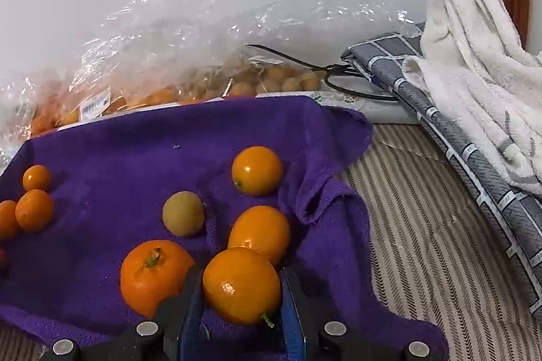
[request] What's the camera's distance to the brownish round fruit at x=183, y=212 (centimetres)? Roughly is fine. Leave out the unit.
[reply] 16
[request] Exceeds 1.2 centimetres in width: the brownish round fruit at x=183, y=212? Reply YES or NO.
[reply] YES
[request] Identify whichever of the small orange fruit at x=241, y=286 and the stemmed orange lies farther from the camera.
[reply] stemmed orange
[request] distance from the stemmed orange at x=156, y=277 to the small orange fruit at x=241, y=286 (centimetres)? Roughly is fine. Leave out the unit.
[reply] 5
